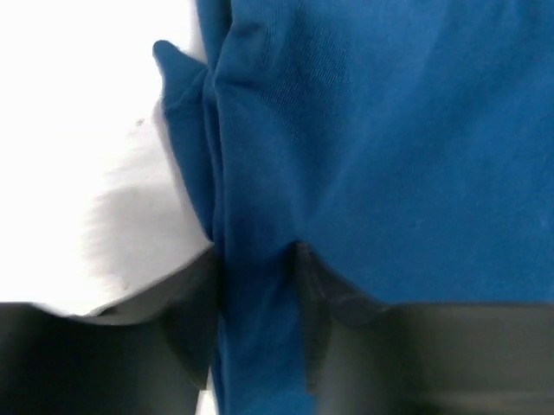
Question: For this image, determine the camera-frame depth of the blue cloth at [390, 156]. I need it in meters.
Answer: 0.156 m

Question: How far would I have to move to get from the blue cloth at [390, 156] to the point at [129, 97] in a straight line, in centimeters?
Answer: 11.3 cm

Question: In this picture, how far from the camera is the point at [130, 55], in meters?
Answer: 0.121 m

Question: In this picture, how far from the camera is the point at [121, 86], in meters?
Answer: 0.123 m

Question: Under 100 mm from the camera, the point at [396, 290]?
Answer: no

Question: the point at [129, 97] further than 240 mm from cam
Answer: no

